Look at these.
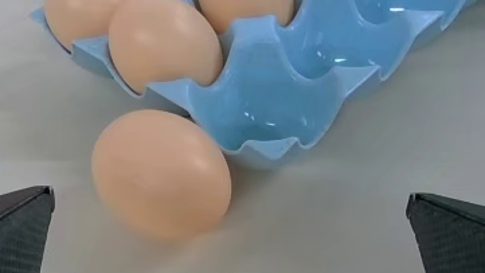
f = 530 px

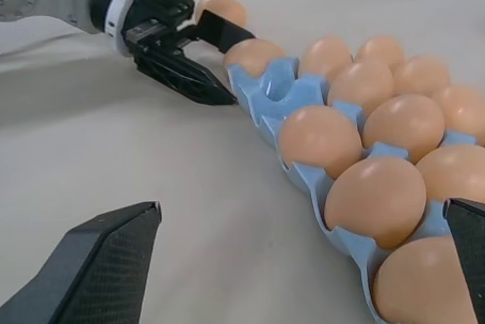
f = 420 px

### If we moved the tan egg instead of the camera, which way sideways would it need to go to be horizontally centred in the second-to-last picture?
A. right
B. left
A. right

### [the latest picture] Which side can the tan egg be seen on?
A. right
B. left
A. right

